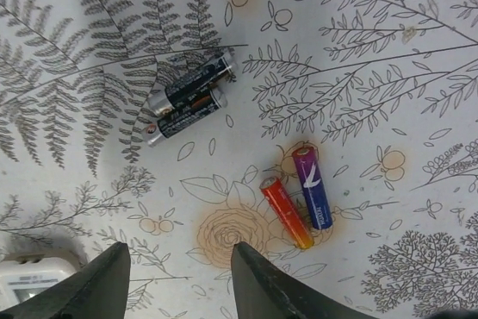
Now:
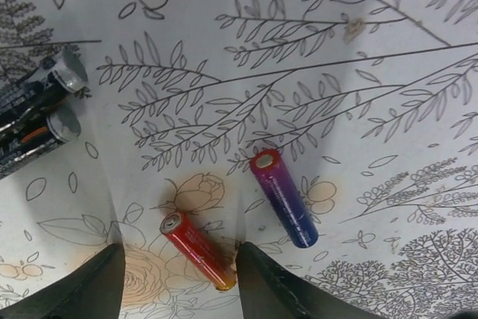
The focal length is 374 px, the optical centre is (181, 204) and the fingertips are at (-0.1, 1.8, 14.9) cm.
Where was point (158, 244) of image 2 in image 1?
[264, 204]
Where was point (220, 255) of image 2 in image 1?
[312, 218]
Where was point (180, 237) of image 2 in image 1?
[276, 200]
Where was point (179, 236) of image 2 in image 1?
[275, 199]
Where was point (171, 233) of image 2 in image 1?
[269, 196]
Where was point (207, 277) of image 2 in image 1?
[295, 241]
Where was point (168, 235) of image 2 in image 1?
[268, 198]
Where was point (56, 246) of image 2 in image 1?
[189, 202]
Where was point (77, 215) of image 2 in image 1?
[210, 174]
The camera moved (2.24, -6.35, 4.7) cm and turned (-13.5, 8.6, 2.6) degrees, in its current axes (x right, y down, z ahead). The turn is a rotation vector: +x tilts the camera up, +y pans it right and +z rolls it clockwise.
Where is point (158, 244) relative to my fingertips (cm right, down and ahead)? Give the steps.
Match in image 1: (264, 204)
Lens distortion: small
With the camera's turn undone = (264, 204) rotated by (13.5, -8.6, -2.6) degrees = (206, 112)
Shift in y = 112 - 244 = -132 px
Pixels from centre = 112 - 204 = -92 px
Depth = (focal length * move down - pixels from centre * move ahead) / shift = (374 * (-6.35) - (-92) * 4.7) / (-132) = (-2374.9 - (-432.4)) / (-132) = -1942.5 / (-132) = 14.7 cm
Right of the camera = (x - centre x) * depth / focal length = (158 - 181) * 14.7 / 374 = -0.9 cm
Down from the camera = (y - centre y) * depth / focal length = (244 - 204) * 14.7 / 374 = 1.6 cm
From the fingertips = (right, down, depth) - fingertips = (-0.9, 1.6, 14.7) - (-0.1, 1.8, 14.9) = (-0.8, -0.2, -0.2) cm
If I closed now, would that point be between the fingertips? yes
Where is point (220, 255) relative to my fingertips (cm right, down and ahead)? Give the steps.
Match in image 1: (312, 218)
Lens distortion: small
With the camera's turn undone = (312, 218) rotated by (13.5, -8.6, -2.6) degrees = (252, 125)
Shift in y = 125 - 255 = -130 px
Pixels from centre = 125 - 204 = -79 px
Depth = (focal length * move down - pixels from centre * move ahead) / shift = (374 * (-6.35) - (-79) * 4.7) / (-130) = (-2374.9 - (-371.3)) / (-130) = -2003.6 / (-130) = 15.4 cm
Right of the camera = (x - centre x) * depth / focal length = (220 - 181) * 15.4 / 374 = 1.6 cm
Down from the camera = (y - centre y) * depth / focal length = (255 - 204) * 15.4 / 374 = 2.1 cm
From the fingertips = (right, down, depth) - fingertips = (1.6, 2.1, 15.4) - (-0.1, 1.8, 14.9) = (1.7, 0.3, 0.5) cm
If I closed now, would that point be between the fingertips? yes
